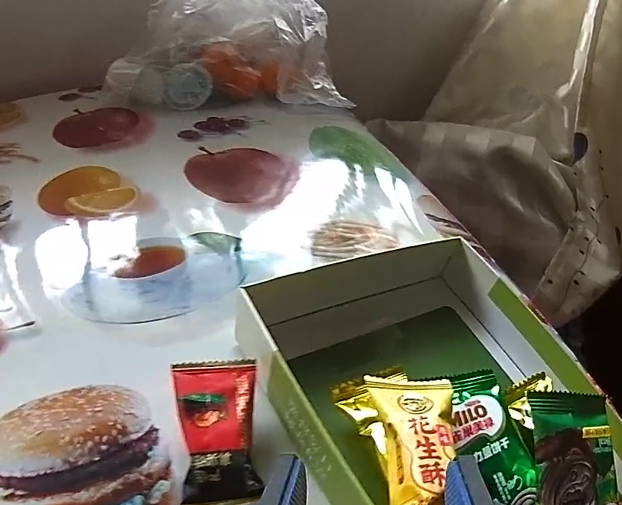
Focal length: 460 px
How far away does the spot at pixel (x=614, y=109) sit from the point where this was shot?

19.4 in

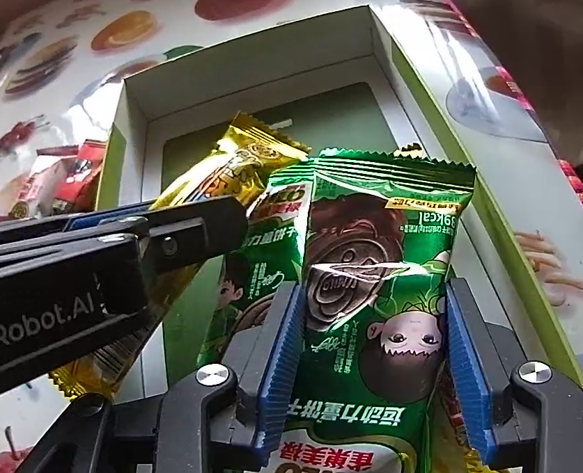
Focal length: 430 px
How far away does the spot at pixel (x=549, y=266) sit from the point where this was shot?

5.7 in

